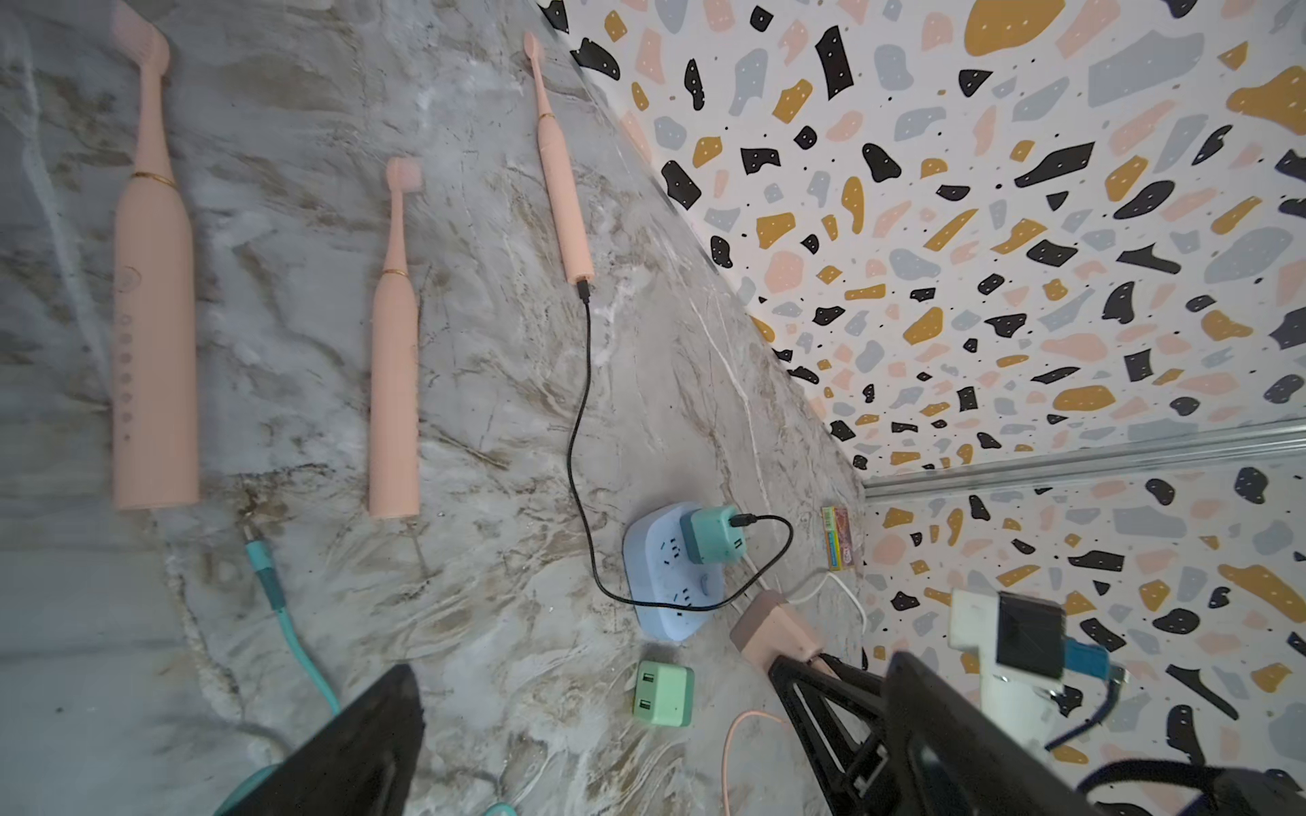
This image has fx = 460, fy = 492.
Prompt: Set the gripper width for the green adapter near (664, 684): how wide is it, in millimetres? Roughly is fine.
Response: 48

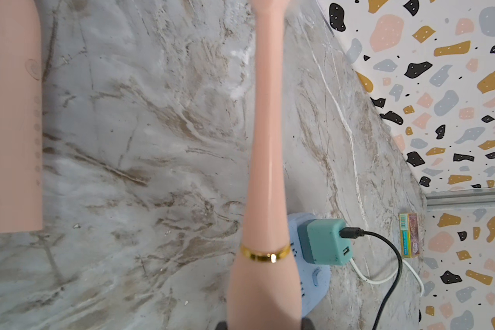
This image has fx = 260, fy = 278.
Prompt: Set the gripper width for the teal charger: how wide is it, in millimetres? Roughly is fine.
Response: 48

